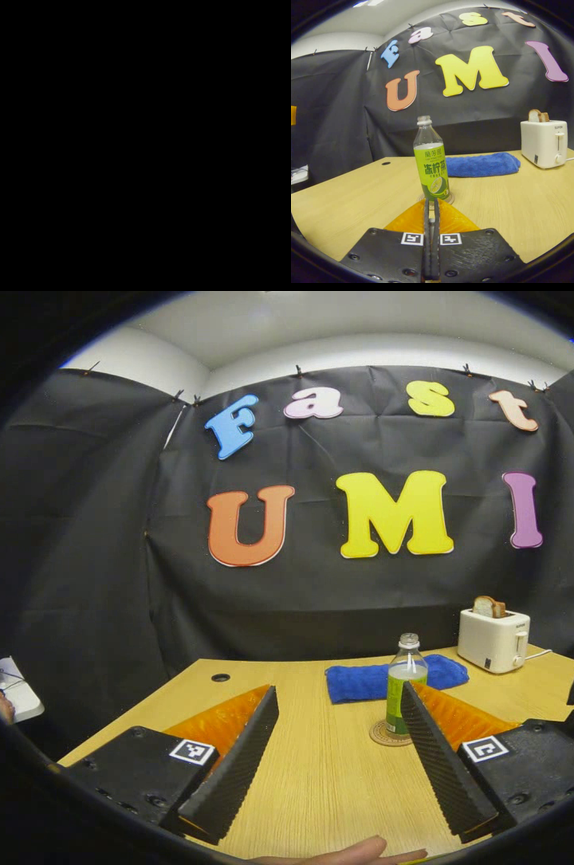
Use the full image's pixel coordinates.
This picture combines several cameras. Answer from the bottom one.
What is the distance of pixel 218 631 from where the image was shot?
0.76m

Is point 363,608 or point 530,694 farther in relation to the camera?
point 363,608

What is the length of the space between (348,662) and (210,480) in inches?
31.22

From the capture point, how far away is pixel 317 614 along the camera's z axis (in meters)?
0.67

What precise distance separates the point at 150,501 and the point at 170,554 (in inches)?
9.87

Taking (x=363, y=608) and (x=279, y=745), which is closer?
(x=279, y=745)

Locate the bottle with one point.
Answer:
(394, 707)

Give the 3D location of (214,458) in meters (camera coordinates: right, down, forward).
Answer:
(-0.282, -0.482, 0.803)

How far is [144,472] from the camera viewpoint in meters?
0.74

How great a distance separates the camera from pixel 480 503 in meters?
0.55

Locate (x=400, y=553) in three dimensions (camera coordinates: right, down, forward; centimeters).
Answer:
(30.3, -7.9, 62.6)

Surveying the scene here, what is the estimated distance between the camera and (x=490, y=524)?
1.758 feet

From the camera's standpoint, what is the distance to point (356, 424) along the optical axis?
656 mm

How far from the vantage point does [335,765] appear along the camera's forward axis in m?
0.25

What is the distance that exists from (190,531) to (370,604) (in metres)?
0.61

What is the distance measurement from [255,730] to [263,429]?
94.7cm

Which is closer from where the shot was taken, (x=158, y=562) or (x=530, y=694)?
(x=530, y=694)

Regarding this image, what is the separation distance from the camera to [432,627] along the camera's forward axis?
2.011 feet
